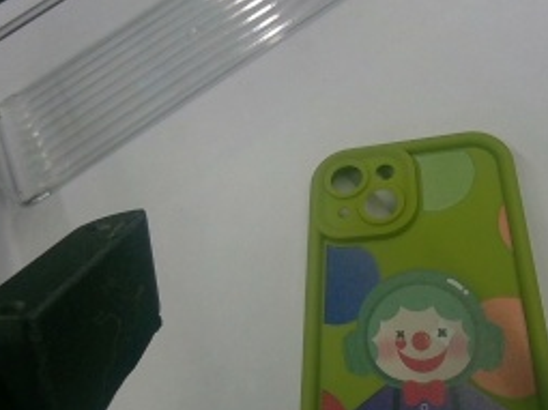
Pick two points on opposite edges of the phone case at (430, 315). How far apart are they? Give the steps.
Actual size ≈ 7.5 cm
Endpoints: (306, 315), (542, 315)
Apparent size = 542 - 306 = 236 px
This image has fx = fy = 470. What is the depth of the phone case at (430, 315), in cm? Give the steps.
Distance = focal length · actual size / apparent size = 470 · 7.5 / 236 = 14.9 cm
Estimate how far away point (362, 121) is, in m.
0.209
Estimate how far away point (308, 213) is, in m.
0.181
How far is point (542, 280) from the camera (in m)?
0.157
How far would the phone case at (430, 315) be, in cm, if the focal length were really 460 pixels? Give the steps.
Distance = focal length · actual size / apparent size = 460 · 7.5 / 236 = 14.6 cm
